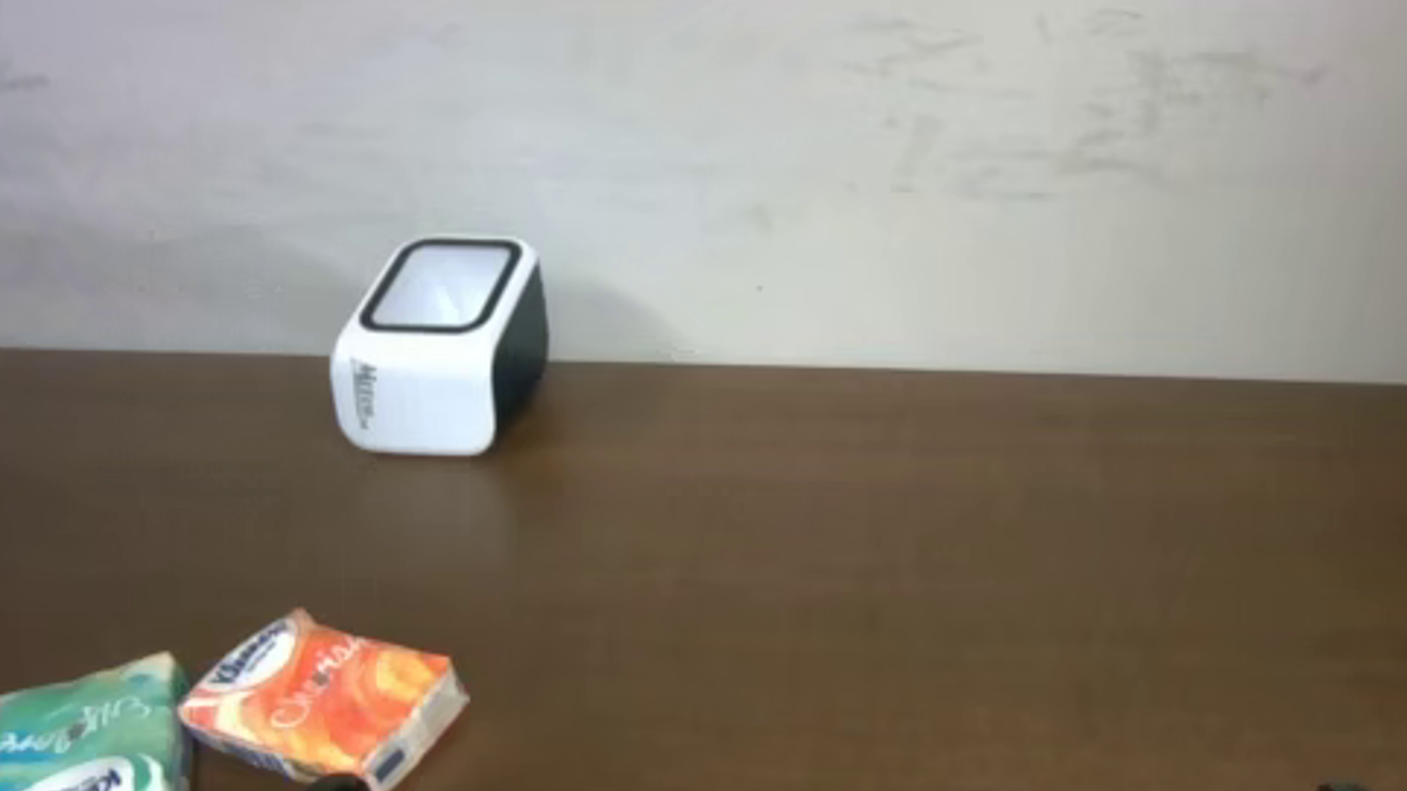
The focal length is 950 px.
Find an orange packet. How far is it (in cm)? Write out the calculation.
Position in the image: (322, 701)
Opposite edges: (216, 668), (436, 739)
Size in the image = √((436 − 216)² + (739 − 668)²) = 231 px
Real size ≈ 8.0 cm
Depth = focal length × real size ÷ size in the image = 950 × 8.0 ÷ 231 = 32.9 cm
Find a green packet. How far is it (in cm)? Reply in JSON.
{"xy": [80, 766], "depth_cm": 28.5}
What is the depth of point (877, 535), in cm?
45.4
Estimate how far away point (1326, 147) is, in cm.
54.8
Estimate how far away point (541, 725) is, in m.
0.343
